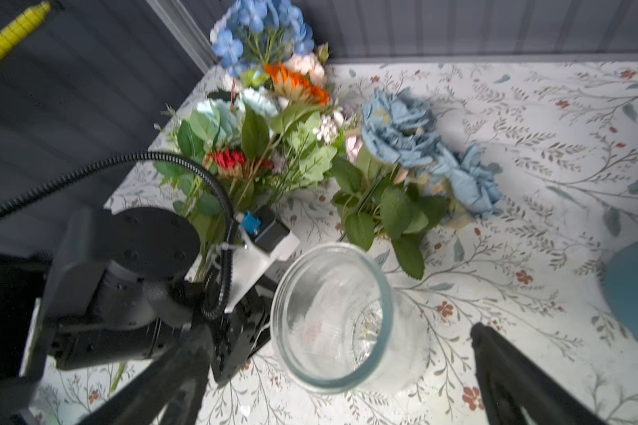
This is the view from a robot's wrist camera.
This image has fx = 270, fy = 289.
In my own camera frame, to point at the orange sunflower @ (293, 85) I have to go up.
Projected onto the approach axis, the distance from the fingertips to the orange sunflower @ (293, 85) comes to 31 cm.
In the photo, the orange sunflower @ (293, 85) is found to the left of the gripper.
